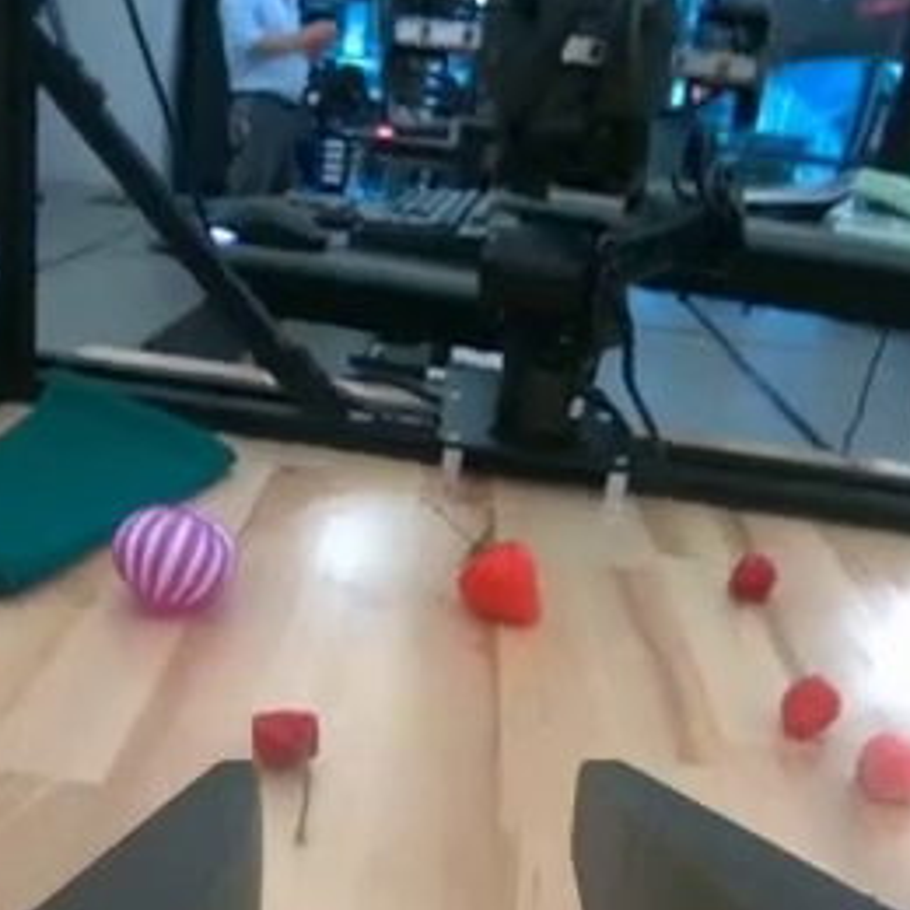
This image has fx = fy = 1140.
**I'm curious how wide the purple-and-pink striped ball is. Give it in m. Answer in JSON.**
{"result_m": 0.052}

